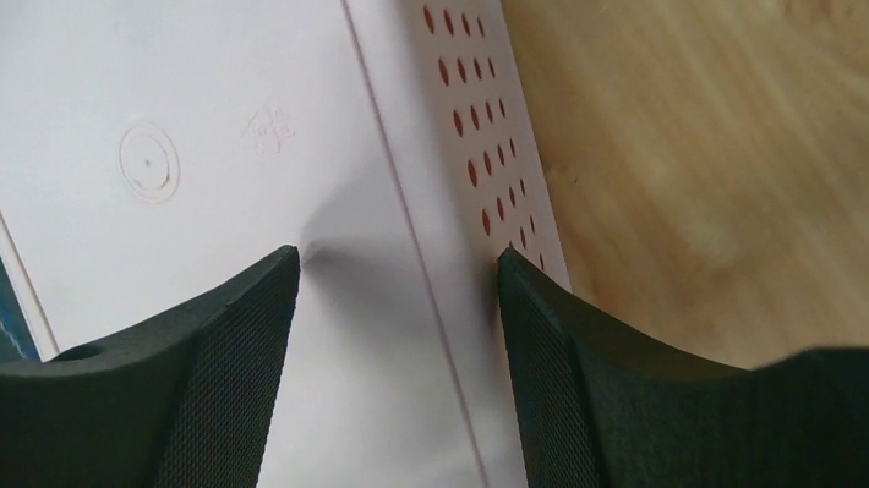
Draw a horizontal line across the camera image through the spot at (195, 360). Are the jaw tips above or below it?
above
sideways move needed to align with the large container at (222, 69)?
4.8 centimeters left
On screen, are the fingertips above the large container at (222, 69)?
no
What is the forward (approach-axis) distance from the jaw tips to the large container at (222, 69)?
approx. 3.7 centimeters
